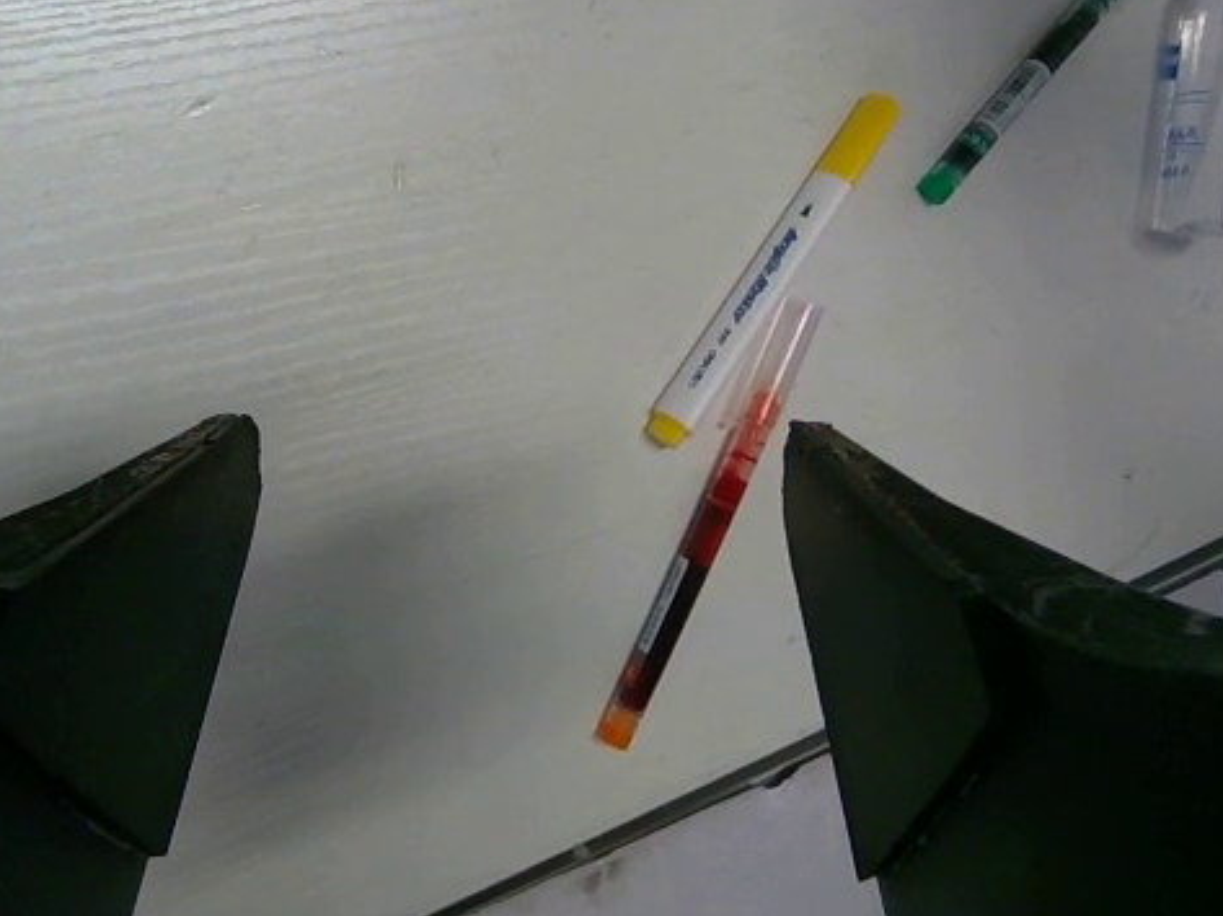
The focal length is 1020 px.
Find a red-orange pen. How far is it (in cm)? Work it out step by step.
Pixel: (707, 552)
Endpoints: (610, 747), (803, 306)
Span in the image = sqrt((803 - 610)^2 + (747 - 306)^2) = 481 px
Actual span ≈ 14.1 cm
Depth = focal length * actual span / span in the image = 1020 * 14.1 / 481 = 29.9 cm
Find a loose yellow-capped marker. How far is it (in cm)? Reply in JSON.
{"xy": [769, 275], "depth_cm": 29.2}
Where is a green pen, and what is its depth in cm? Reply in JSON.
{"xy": [1025, 89], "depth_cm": 32.2}
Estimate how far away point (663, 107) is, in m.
0.278
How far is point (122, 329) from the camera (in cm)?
22.9
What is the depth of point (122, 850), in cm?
10.5
